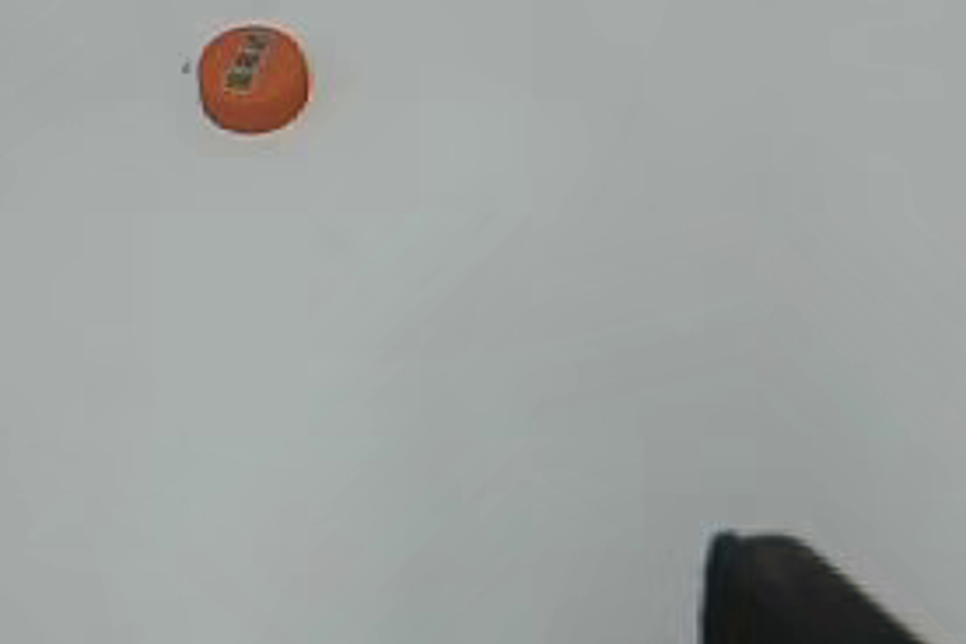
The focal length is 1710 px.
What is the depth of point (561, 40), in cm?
46.4
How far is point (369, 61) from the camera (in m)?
0.464
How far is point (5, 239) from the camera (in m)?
0.438
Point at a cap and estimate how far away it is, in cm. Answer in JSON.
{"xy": [246, 75], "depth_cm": 44.5}
